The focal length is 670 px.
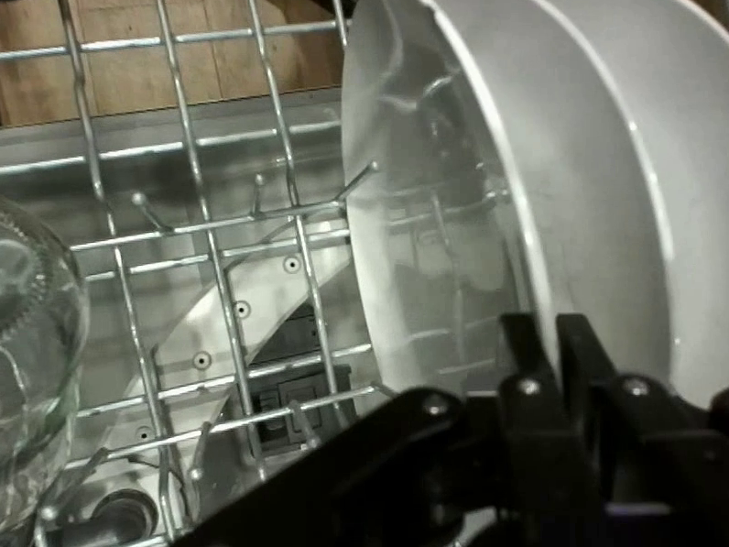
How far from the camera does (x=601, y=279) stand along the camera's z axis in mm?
176

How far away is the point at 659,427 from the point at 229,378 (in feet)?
0.825

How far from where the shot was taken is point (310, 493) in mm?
97

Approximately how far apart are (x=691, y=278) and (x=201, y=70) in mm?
811

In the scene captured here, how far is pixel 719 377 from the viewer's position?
192 mm

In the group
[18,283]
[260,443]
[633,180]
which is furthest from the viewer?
[260,443]

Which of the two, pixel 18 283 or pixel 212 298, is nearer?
pixel 18 283

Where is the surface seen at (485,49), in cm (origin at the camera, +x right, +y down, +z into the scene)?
(3.6, -6.6, 19.9)

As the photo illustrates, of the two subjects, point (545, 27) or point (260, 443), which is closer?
point (545, 27)

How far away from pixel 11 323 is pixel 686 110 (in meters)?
0.192

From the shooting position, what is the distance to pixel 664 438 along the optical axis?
99 mm

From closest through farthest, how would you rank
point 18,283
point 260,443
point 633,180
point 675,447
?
point 675,447 → point 633,180 → point 18,283 → point 260,443

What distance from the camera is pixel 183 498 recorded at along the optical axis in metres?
0.329

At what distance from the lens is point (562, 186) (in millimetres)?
182

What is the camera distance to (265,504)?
95 mm

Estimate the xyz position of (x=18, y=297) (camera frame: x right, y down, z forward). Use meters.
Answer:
(-0.087, 0.006, 0.180)

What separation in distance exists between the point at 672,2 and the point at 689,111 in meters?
0.031

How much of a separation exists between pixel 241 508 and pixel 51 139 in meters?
0.659

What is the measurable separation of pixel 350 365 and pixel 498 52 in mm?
189

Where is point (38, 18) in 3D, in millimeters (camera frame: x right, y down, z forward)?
(-396, -310, 874)

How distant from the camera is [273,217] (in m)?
0.326

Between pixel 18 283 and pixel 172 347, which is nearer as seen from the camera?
pixel 18 283

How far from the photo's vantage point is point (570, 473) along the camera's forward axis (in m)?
0.092
